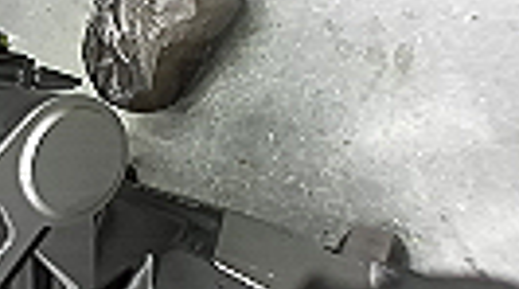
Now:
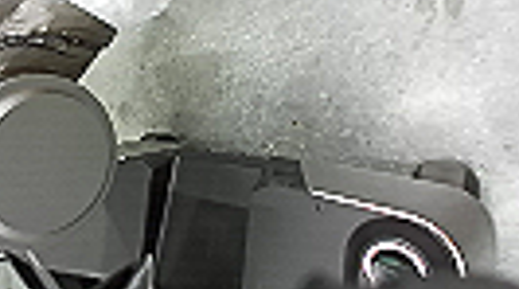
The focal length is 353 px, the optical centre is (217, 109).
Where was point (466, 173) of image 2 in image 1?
[392, 246]
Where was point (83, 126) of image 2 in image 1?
moved
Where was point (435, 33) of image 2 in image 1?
[383, 86]
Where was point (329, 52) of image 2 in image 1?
[280, 93]
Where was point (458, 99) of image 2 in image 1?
[400, 160]
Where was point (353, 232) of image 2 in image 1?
out of view
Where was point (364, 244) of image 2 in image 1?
out of view
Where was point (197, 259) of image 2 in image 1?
out of view
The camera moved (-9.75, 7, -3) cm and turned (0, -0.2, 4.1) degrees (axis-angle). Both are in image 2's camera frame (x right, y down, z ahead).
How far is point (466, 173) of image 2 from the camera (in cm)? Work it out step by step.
Same point in image 1: (392, 246)
Lens distortion: small
Corrected for the turn = (392, 246) rotated by (0, 0.2, -4.1) degrees = (403, 233)
Shift in x = 403 - 466 = -63 px
Pixels from centre = 403 - 217 = 186 px
Depth = (focal length × move right - pixels from centre × move ahead) / shift = (353 × (-9.75) - 186 × (-3)) / (-63) = (-3441.75 - (-558)) / (-63) = -2883.75 / (-63) = 45.8 cm
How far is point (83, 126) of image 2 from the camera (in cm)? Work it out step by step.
Same point in image 1: it moved, so can't triangulate
Estimated depth ≈ 30.2 cm
